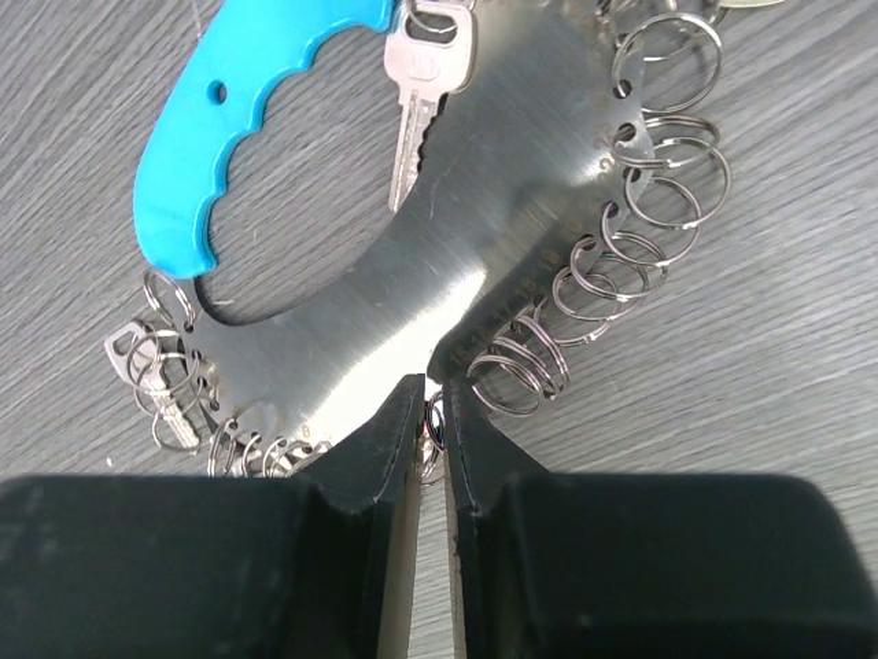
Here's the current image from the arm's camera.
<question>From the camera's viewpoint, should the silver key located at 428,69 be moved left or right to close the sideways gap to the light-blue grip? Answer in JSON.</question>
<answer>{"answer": "left"}</answer>
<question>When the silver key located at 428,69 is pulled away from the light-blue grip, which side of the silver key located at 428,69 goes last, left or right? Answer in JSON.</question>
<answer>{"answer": "left"}</answer>
